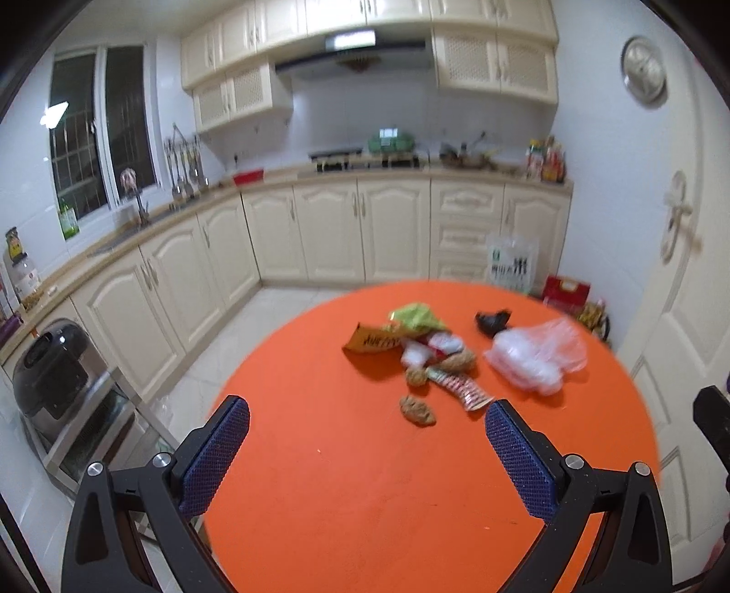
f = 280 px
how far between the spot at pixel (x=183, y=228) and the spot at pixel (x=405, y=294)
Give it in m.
around 1.33 metres
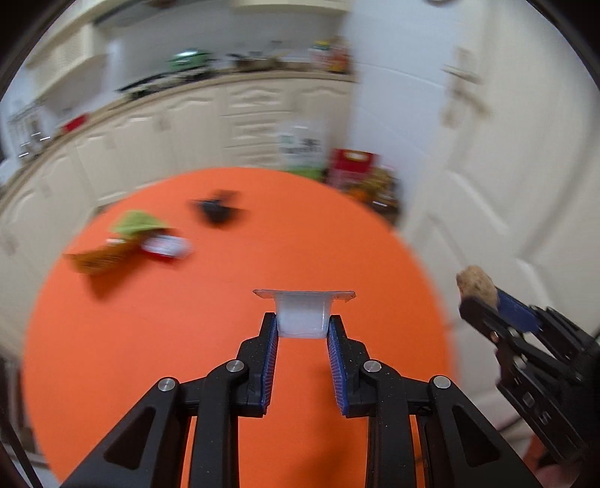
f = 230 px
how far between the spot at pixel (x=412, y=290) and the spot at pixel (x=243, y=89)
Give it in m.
around 1.38 metres
